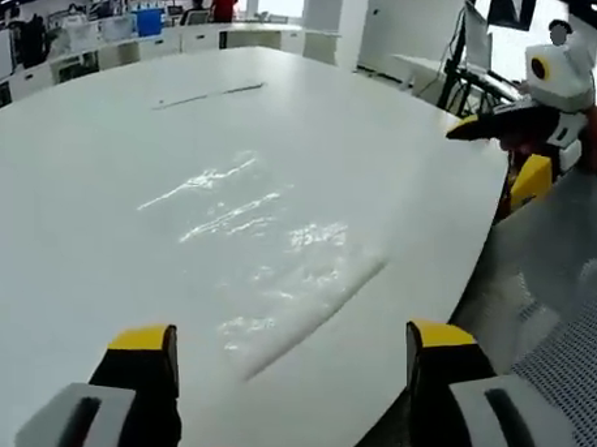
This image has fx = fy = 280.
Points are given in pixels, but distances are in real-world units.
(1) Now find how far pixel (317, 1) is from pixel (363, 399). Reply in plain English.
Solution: The direct distance between pixel (363, 399) and pixel (317, 1) works out to 5308 mm.
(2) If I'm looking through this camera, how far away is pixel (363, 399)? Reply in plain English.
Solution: The range from the camera to pixel (363, 399) is 161 mm.
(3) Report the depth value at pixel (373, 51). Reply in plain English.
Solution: The distance between the lens and pixel (373, 51) is 4163 mm.
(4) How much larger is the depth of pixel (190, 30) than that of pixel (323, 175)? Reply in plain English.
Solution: From the viewpoint, pixel (190, 30) is farther than pixel (323, 175) by approximately 1576 mm.
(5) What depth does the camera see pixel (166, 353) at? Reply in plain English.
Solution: The camera sees pixel (166, 353) at a depth of 83 mm.
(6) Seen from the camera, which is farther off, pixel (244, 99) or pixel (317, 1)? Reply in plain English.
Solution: Given pixel (244, 99) and pixel (317, 1), the farther one from the lens is pixel (317, 1).
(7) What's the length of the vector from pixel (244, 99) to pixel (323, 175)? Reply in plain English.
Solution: A straight line from pixel (244, 99) to pixel (323, 175) would be 301 mm long.
